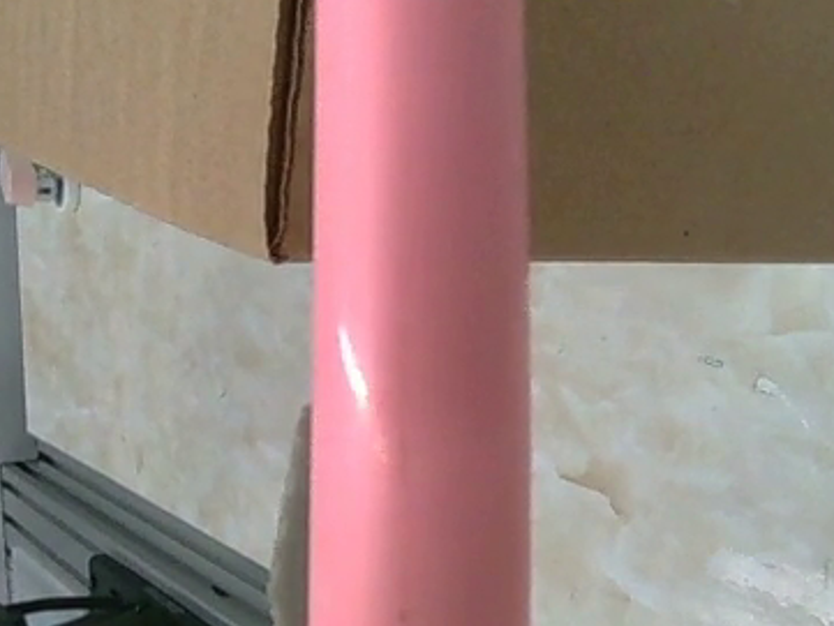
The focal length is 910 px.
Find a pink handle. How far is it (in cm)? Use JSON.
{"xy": [421, 479], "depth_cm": 5.4}
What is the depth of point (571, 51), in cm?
10.9
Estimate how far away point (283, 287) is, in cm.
39.0
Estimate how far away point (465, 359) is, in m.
0.054
